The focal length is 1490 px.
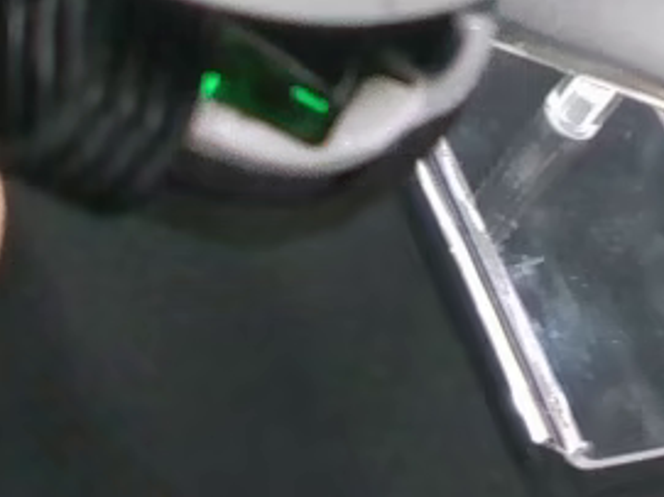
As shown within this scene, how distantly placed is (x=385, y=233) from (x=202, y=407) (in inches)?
2.85

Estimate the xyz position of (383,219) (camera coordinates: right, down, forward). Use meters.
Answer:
(0.012, -0.007, 0.362)

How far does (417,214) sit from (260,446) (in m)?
0.083

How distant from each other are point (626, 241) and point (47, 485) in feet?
0.557

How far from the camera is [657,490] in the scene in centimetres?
34.6

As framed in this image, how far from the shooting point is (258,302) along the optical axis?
332 millimetres

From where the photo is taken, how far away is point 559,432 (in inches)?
13.43

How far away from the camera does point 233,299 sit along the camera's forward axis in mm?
330

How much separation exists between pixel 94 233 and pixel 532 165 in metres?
0.121

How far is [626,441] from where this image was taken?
1.138ft

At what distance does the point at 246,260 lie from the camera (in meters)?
0.338

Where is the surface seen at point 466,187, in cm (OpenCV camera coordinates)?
(3.4, -1.6, 37.5)

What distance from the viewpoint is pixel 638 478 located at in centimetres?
34.5

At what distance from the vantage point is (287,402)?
320mm

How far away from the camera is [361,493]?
1.029 ft

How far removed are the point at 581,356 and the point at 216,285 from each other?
0.298ft

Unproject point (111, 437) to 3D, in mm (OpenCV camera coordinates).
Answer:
(-43, 37, 299)
